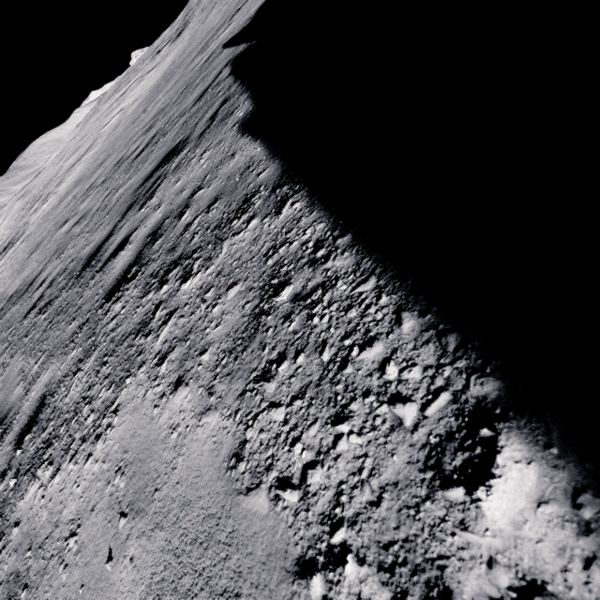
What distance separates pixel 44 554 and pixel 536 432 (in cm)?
203

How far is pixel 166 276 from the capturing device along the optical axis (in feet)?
6.96

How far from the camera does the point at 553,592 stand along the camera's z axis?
0.44m

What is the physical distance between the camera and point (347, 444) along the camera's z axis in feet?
2.41

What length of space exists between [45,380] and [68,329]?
0.58 meters

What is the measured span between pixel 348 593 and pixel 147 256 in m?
2.72

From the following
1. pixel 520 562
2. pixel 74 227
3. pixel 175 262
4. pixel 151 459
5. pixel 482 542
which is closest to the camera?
pixel 520 562

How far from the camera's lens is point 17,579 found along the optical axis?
143cm

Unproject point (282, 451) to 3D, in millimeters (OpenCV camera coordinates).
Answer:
(-48, 423, 839)

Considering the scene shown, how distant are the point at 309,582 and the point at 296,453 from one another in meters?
0.26

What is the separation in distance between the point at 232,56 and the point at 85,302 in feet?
20.0

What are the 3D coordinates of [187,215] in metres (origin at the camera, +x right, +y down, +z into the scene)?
(-0.97, -0.73, 2.57)

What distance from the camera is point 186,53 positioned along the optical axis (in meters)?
13.8

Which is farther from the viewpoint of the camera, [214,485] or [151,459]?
[151,459]

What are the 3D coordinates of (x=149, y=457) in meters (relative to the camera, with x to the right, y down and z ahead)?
(-0.61, 0.63, 1.21)

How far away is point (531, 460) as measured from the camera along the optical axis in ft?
1.72

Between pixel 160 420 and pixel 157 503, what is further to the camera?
pixel 160 420

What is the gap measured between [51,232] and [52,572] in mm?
11207

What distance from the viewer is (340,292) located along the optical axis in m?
1.01

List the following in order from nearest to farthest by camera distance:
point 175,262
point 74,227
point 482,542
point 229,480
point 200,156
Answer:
point 482,542 → point 229,480 → point 175,262 → point 200,156 → point 74,227

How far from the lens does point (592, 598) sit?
0.42 meters

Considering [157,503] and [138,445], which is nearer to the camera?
[157,503]

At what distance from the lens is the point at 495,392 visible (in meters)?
0.61
